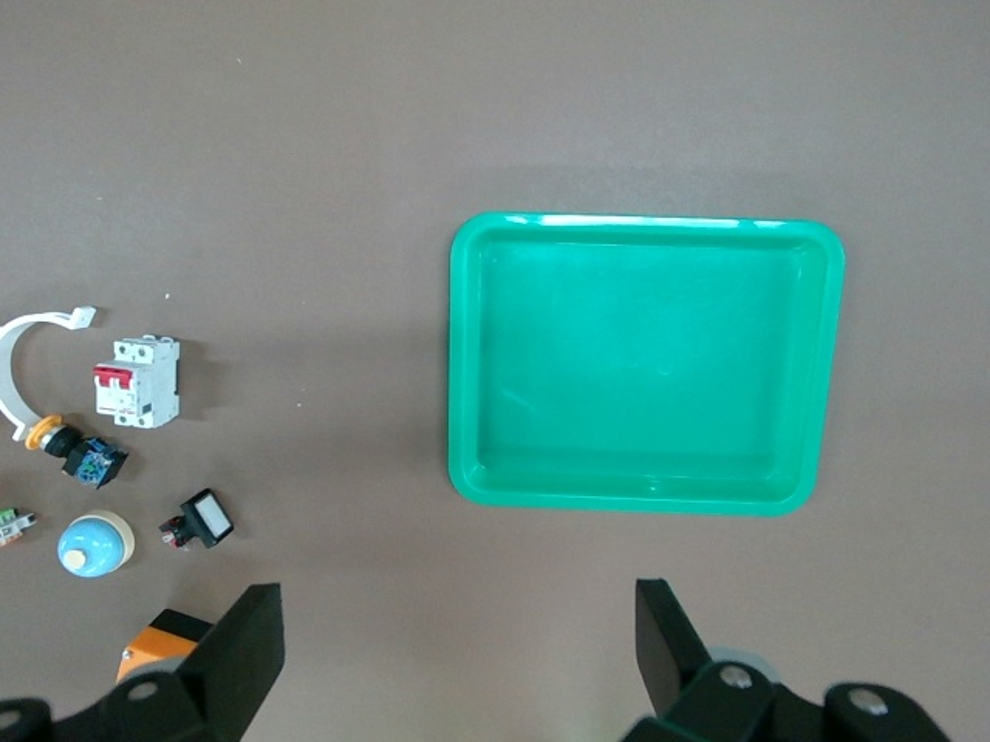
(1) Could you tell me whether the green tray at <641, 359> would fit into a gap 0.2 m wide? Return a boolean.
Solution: False
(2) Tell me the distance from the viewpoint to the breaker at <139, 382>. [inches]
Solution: Approximately 20.1 in.
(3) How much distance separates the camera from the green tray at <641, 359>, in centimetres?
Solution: It's roughly 54.8 cm from the lens.
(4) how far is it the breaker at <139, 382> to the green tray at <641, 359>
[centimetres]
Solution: Around 44.1 cm.
